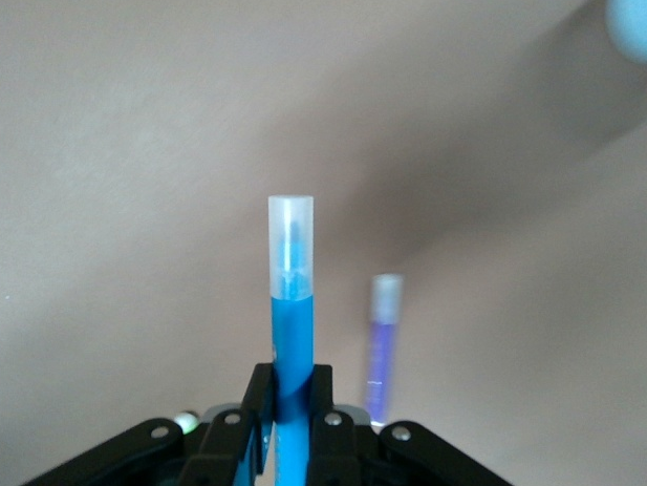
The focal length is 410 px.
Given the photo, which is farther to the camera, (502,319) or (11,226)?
(502,319)

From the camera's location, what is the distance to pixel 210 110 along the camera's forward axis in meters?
0.259

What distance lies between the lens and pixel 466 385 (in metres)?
0.339

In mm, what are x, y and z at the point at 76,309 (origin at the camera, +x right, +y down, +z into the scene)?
(-181, 48, 294)

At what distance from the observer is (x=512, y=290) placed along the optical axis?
31.4cm

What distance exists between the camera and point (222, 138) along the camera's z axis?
0.264 m

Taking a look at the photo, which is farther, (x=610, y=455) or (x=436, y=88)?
(x=610, y=455)

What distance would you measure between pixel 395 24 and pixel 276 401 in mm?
228

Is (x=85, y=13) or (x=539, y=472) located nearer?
(x=85, y=13)

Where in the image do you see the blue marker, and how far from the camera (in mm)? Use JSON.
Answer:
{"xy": [290, 304], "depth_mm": 144}

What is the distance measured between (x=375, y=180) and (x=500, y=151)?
0.292ft

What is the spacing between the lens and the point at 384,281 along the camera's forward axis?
300mm

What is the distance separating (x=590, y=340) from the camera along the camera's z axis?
0.334 meters

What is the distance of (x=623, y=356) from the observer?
34.2 cm

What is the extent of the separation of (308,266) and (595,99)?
252 millimetres

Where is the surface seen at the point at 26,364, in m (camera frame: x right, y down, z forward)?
(-0.225, 0.092, 0.305)

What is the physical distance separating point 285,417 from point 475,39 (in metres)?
0.248

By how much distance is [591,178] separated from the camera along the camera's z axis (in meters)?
0.291
